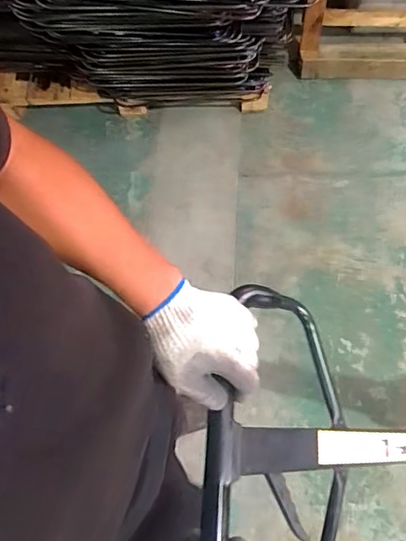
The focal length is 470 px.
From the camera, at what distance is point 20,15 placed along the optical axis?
1.220m

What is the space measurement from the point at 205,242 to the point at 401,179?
2.460ft

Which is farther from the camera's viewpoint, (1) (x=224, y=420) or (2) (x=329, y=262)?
(2) (x=329, y=262)

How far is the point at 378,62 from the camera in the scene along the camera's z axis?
5.476ft

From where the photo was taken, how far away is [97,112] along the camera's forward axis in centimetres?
170.3

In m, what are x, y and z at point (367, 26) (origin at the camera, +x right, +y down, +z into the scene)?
(0.637, -0.959, 1.626)

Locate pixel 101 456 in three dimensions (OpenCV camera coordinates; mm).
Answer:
(-69, 130, 380)

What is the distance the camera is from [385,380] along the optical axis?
1.448 metres

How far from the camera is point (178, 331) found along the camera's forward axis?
51.4 centimetres

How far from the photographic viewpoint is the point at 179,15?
1190 mm

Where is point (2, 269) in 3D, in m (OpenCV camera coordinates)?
(-0.110, -0.004, 0.290)

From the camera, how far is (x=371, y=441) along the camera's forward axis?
0.721 m

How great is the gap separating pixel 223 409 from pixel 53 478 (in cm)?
25.8

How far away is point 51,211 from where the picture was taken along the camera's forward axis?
1.527 feet

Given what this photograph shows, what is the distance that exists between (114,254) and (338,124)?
56.41 inches

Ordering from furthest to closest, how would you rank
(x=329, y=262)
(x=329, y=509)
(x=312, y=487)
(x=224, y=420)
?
(x=329, y=262), (x=312, y=487), (x=329, y=509), (x=224, y=420)

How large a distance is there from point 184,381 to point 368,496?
1.128 m

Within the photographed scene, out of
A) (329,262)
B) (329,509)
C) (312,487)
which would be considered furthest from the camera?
(329,262)

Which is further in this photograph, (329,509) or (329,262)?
(329,262)

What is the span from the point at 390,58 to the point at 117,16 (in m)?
1.094

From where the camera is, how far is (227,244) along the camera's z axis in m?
1.595

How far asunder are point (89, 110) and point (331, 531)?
60.07 inches
